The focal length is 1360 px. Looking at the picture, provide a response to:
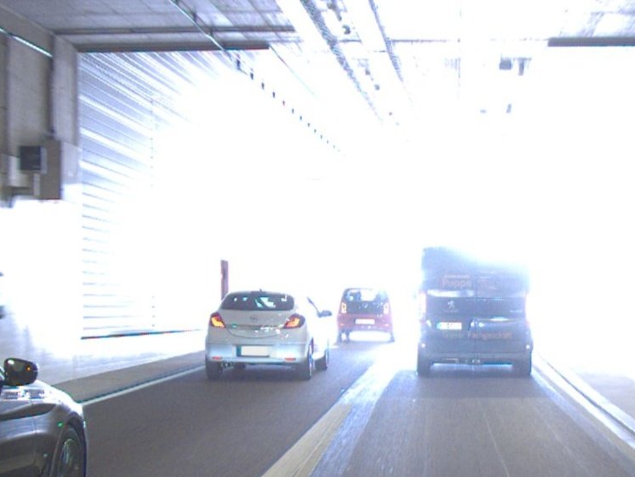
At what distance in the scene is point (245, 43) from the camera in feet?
69.9

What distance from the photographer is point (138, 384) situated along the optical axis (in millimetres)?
20778

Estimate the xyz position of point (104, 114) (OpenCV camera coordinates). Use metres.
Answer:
(-3.47, -1.93, 22.96)

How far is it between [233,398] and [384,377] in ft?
15.0

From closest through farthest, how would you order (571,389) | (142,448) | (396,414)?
(142,448), (396,414), (571,389)

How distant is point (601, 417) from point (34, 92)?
910 cm

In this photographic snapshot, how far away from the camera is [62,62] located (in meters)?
21.0

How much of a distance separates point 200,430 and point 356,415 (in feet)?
7.34

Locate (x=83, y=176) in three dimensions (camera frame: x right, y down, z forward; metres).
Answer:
(-3.61, -0.91, 21.83)

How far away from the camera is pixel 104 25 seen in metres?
19.8

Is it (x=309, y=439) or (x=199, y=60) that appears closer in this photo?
(x=309, y=439)

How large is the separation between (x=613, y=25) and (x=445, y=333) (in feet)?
18.7

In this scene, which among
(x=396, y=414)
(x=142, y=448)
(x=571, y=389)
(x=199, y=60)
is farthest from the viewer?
(x=199, y=60)

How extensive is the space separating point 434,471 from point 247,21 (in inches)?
387

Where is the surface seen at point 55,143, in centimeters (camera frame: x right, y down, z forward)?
(-365, -126, 1972)

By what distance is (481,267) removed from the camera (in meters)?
22.5

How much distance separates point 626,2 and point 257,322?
7.28m

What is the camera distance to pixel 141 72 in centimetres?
2343

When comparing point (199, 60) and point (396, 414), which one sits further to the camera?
point (199, 60)

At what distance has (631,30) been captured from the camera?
20.1m

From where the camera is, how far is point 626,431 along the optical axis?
14.0 meters

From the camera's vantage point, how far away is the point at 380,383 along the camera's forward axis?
68.7 ft
